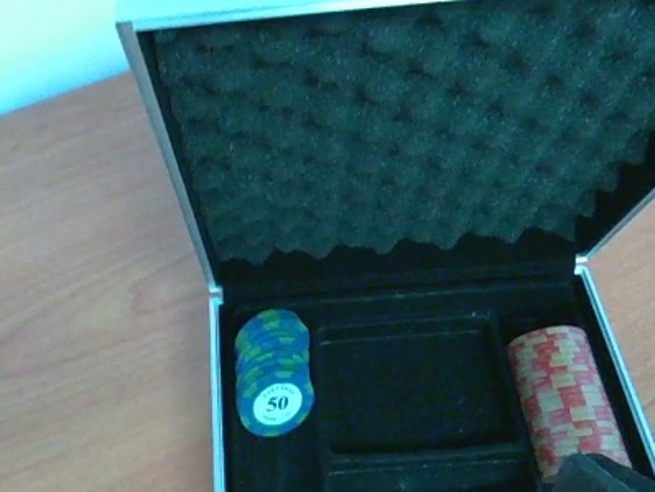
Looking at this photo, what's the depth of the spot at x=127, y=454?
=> About 0.330 meters
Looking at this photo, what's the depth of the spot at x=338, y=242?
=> About 0.344 meters
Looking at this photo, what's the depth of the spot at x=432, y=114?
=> About 0.245 meters
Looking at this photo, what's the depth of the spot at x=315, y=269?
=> About 0.348 meters
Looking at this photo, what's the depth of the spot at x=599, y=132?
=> About 0.273 meters
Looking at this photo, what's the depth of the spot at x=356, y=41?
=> About 0.207 meters
